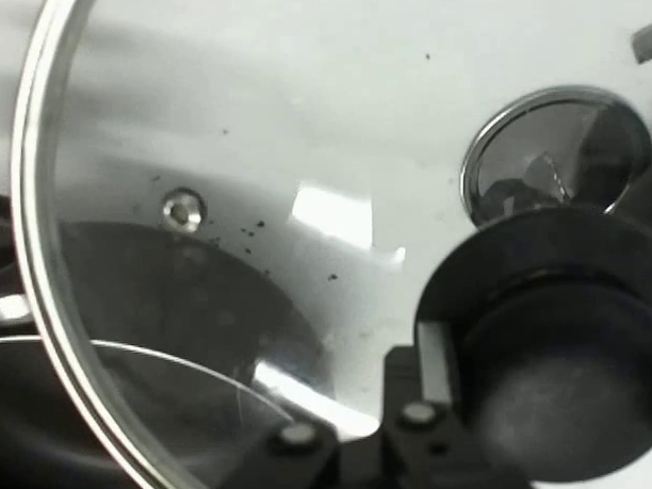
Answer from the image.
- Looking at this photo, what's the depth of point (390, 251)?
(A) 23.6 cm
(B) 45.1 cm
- B
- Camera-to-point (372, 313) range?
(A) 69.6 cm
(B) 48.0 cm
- B
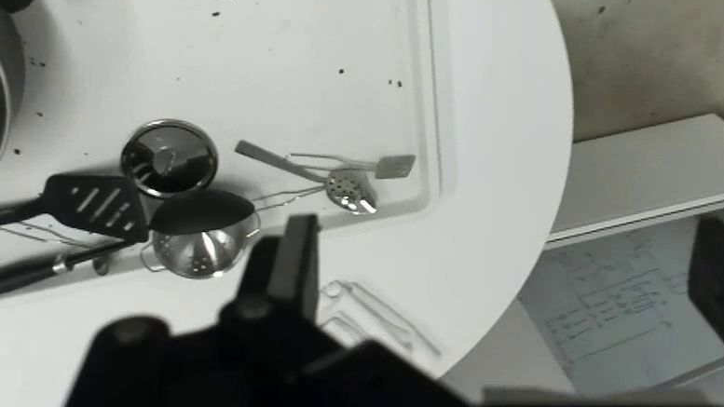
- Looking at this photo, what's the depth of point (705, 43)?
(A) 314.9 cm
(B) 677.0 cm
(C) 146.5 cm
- C
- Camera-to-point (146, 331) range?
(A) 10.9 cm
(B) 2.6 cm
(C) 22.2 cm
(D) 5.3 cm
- A
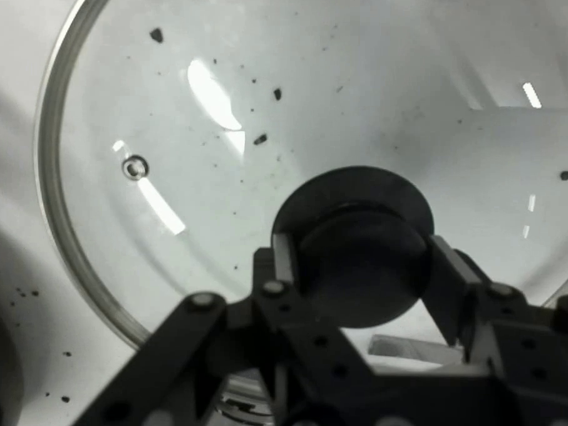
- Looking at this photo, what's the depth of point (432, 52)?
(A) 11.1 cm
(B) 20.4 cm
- B
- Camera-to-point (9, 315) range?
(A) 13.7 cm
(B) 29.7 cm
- B
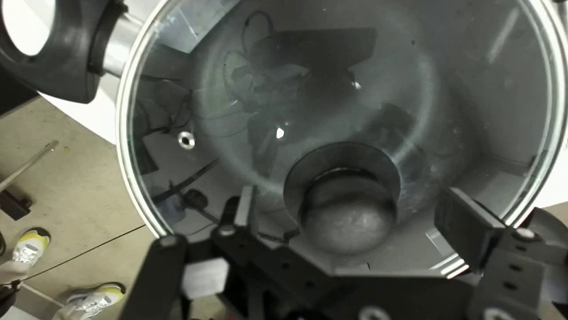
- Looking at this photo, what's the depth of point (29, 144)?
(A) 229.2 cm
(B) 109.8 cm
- B
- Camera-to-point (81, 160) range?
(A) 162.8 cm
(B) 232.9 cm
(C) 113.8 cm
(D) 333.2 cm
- C
